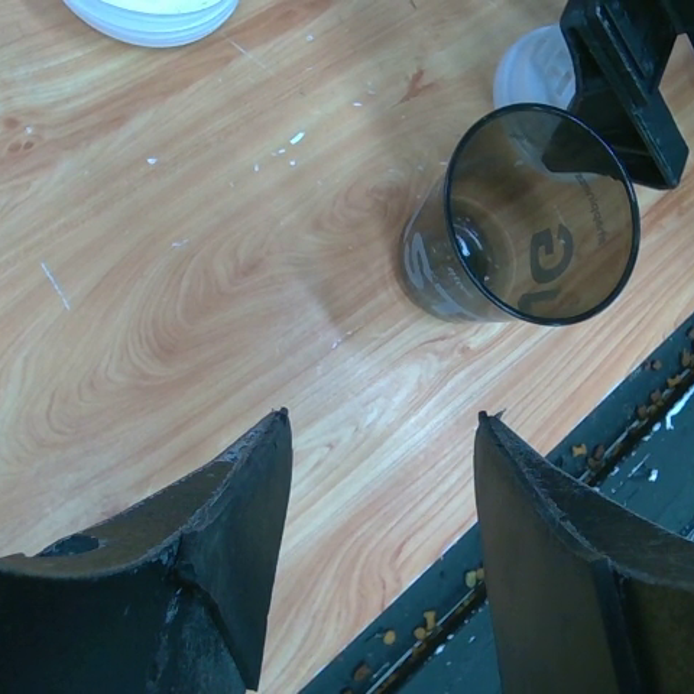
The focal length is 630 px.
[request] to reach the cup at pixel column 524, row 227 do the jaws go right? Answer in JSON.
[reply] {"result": true}
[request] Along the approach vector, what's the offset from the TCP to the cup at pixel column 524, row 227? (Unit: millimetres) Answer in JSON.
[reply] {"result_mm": 167}
